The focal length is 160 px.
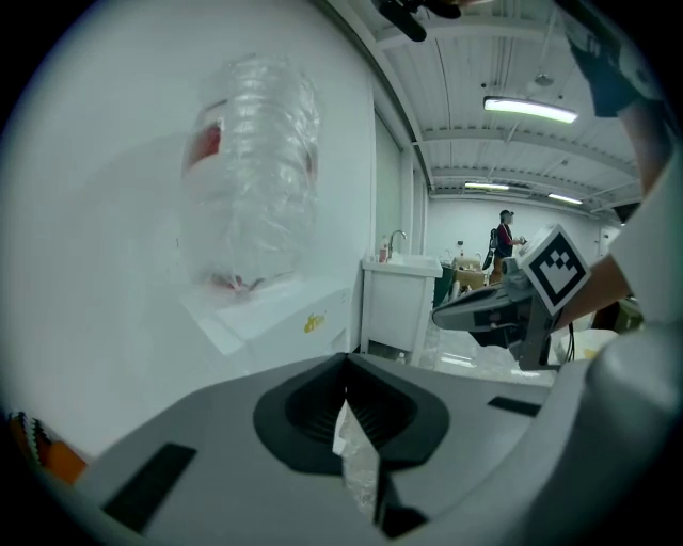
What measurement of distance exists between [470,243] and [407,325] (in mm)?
4653

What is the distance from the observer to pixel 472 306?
167mm

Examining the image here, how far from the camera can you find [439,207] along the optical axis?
4.31 metres

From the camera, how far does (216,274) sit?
20.8 cm

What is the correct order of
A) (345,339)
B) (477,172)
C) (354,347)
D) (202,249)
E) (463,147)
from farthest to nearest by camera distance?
(477,172) > (463,147) > (354,347) > (345,339) > (202,249)

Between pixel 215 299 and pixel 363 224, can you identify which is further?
pixel 363 224

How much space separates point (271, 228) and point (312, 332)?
17.7cm

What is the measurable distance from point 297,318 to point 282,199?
0.584 feet

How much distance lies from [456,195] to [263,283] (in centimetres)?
558.9

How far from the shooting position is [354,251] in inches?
40.20

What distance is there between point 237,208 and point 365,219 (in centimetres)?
100.6

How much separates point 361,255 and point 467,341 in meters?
1.49

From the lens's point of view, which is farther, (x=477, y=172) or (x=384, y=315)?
(x=477, y=172)

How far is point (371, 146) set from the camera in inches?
41.99

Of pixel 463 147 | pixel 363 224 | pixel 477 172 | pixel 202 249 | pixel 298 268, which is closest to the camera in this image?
pixel 202 249

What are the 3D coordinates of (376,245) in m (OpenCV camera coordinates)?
(0.356, -0.285, 1.631)

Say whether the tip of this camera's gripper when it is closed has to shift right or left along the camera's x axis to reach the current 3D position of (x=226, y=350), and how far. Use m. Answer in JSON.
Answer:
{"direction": "left", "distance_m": 0.130}

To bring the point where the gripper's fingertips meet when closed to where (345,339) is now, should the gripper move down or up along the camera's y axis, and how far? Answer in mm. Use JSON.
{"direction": "down", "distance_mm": 119}

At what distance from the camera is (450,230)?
4.23 metres

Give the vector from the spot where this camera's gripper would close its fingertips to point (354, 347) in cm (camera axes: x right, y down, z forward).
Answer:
(9.6, 53.7, 110.3)

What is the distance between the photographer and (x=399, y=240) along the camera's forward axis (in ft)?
8.56

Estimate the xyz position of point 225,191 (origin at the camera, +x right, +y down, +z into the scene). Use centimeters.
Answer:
(-15.1, -10.7, 17.0)

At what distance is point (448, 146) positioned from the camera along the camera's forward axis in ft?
7.35

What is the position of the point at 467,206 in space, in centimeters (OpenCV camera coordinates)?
(374.7, -199.5, 385.4)

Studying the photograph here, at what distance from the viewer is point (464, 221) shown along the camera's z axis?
3.98 m

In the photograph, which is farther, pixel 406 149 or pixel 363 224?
pixel 406 149

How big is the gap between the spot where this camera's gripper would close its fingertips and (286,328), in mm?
131
